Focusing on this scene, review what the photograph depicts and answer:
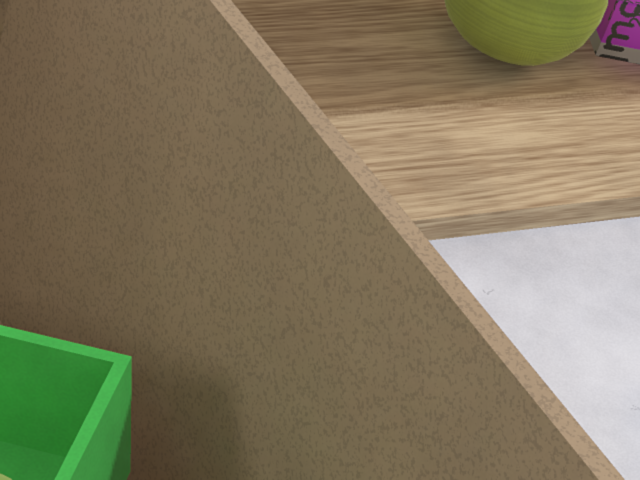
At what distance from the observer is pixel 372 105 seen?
0.828 m

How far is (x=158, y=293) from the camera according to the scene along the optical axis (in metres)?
0.576

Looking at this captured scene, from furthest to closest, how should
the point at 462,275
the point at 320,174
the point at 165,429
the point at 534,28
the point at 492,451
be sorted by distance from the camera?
the point at 534,28, the point at 462,275, the point at 165,429, the point at 320,174, the point at 492,451

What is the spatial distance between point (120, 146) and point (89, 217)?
0.031 m

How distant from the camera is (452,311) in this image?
1.511 feet

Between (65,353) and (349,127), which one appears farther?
(349,127)

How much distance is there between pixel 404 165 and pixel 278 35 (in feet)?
0.300

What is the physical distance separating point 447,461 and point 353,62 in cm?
40.2

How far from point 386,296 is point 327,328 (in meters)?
0.028

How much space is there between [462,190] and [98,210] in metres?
0.229

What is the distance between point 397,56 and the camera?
864mm

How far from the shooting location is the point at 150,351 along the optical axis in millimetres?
584

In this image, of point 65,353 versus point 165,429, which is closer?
point 65,353

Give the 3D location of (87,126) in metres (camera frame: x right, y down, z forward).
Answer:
(-0.069, -0.033, 0.602)

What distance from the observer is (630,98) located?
2.926ft

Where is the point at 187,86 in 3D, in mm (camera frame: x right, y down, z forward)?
(-36, -41, 550)

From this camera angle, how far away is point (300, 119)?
1.656 feet

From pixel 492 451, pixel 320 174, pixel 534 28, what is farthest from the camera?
pixel 534 28

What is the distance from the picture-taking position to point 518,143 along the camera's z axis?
836 mm

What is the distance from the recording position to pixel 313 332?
510 mm

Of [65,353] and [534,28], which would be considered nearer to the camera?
[65,353]

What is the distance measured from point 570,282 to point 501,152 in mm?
69

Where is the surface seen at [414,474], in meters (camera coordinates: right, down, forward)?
(0.022, 0.055, 0.480)
